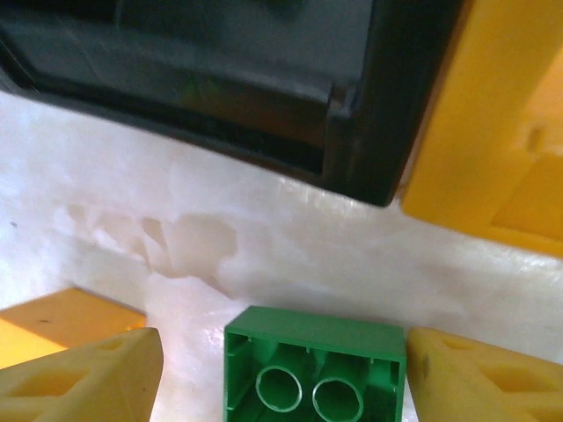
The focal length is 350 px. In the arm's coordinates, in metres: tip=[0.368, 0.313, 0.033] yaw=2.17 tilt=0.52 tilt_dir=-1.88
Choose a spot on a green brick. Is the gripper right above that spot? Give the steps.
Green brick: at (297, 367)
Spot straight below the gripper: (285, 343)
Gap right in the image ≈ 0.003 m
Gap up in the image ≈ -0.006 m
Image right, in the arm's axes = (cos(yaw), sin(yaw)) = (cos(2.17), sin(2.17)) = (-0.564, 0.826)
Image up, in the arm's axes = (-sin(yaw), cos(yaw)) = (-0.826, -0.564)
Move = gap right × image right + gap up × image up = 0.003 × (-0.564, 0.826) + (-0.006) × (-0.826, -0.564) = (0.003, 0.006) m
Goal = tip + move = (0.368, 0.313) + (0.003, 0.006) = (0.371, 0.319) m
Length of the move = √(0.003² + 0.006²) = 0.007 m
Lined up (within 0.02 m)? 0.007 < 0.02, so yes
